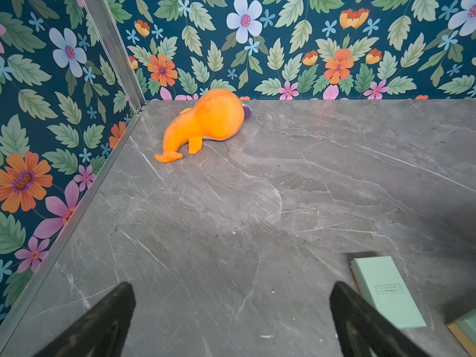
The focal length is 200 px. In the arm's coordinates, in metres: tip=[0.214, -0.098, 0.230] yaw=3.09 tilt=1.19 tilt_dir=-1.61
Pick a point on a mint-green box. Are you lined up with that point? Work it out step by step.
Mint-green box: at (379, 279)
Where the gripper would land if lowered straight down: (242, 340)
Offset right in the image ~ 0.184 m
Offset up in the image ~ 0.056 m
Image right, in the arm's axes = (cos(yaw), sin(yaw)) = (cos(3.09), sin(3.09)) = (-0.999, 0.052)
Image up, in the arm's axes = (-sin(yaw), cos(yaw)) = (-0.052, -0.999)
Move = offset right * image right + offset up * image up = 0.184 * (-0.999, 0.052) + 0.056 * (-0.052, -0.999) = (-0.187, -0.046) m
Target = tip + move = (0.214, -0.098) + (-0.187, -0.046) = (0.027, -0.144) m
Distance to move = sqrt((-0.187)**2 + (-0.046)**2) = 0.193 m
Lined up (within 0.02 m)? 0.193 >= 0.02, so no
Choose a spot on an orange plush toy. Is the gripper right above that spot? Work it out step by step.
Orange plush toy: at (213, 119)
Where the gripper would land if lowered straight down: (242, 340)
Offset right in the image ~ -0.051 m
Offset up in the image ~ 0.353 m
Image right, in the arm's axes = (cos(yaw), sin(yaw)) = (cos(3.09), sin(3.09)) = (-0.999, 0.052)
Image up, in the arm's axes = (-sin(yaw), cos(yaw)) = (-0.052, -0.999)
Move = offset right * image right + offset up * image up = -0.051 * (-0.999, 0.052) + 0.353 * (-0.052, -0.999) = (0.033, -0.355) m
Target = tip + move = (0.214, -0.098) + (0.033, -0.355) = (0.247, -0.453) m
Distance to move = sqrt(0.033**2 + (-0.355)**2) = 0.357 m
Lined up (within 0.02 m)? 0.357 >= 0.02, so no
